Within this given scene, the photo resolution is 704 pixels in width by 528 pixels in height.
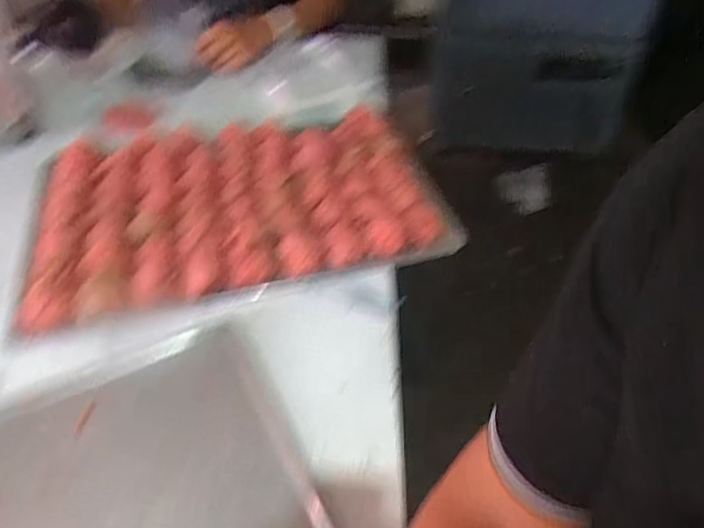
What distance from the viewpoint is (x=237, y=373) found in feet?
1.587

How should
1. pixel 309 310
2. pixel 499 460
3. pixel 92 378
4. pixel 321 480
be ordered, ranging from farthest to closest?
pixel 309 310 → pixel 92 378 → pixel 321 480 → pixel 499 460

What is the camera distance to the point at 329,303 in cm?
55.0

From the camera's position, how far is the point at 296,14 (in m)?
0.984

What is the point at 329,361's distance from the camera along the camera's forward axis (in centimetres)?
49.3

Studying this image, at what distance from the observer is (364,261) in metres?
0.578

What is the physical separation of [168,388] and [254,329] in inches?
3.48

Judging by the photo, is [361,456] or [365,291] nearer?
[361,456]

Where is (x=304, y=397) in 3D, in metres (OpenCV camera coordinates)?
(-0.039, 0.114, 0.464)

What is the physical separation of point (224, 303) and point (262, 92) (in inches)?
16.66

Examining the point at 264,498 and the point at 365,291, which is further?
the point at 365,291

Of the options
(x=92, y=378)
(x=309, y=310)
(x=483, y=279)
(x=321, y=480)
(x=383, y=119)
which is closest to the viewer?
(x=321, y=480)

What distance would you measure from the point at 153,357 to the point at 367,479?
221 mm

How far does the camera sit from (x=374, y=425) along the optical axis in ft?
1.428

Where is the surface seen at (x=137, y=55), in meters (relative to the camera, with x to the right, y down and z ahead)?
(-0.340, -0.333, 0.914)

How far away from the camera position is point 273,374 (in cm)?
48.2

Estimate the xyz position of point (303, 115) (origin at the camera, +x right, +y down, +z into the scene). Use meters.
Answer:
(-0.073, -0.229, 0.853)

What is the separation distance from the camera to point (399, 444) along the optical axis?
422 millimetres

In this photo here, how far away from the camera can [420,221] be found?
1.937 feet

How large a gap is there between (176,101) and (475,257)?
0.622 m

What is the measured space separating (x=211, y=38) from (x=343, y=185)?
1.515ft

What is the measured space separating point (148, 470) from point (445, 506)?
0.244 meters
